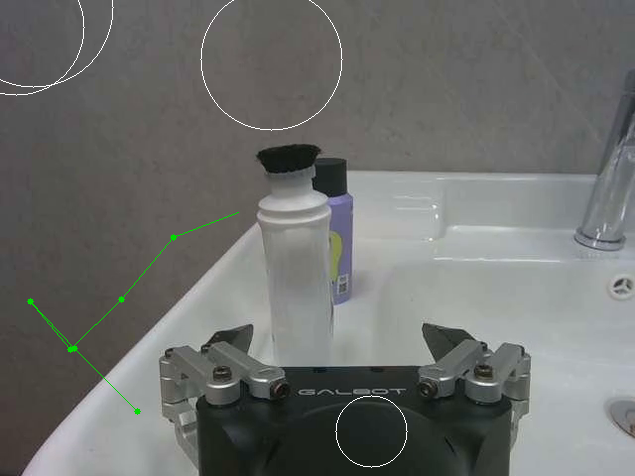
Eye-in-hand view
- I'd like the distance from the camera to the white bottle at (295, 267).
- 0.210 m
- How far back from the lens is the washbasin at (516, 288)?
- 0.433 m
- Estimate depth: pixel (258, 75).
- 0.518 m
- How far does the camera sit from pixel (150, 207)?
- 0.616 m
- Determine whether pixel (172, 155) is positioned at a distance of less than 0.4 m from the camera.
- no
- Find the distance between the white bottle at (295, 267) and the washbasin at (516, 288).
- 0.325 m
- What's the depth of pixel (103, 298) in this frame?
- 0.698 m
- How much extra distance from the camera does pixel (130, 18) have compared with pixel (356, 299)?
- 0.169 m
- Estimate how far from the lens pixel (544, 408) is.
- 0.383 m
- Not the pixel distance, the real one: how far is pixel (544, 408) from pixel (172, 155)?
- 0.567 m
